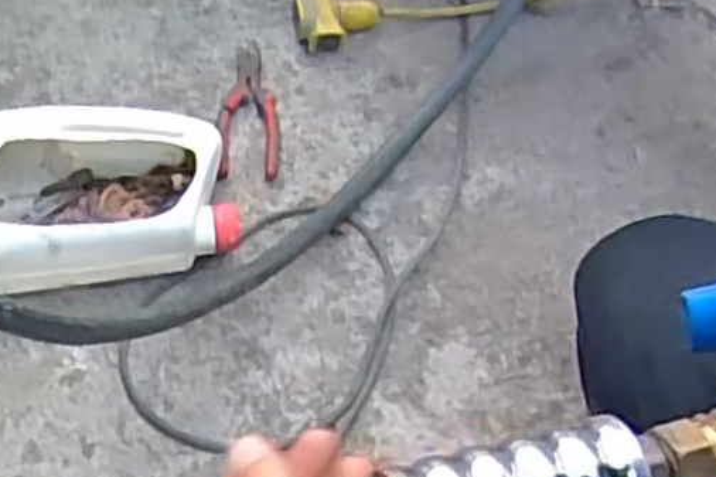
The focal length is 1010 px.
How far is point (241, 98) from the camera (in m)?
1.022
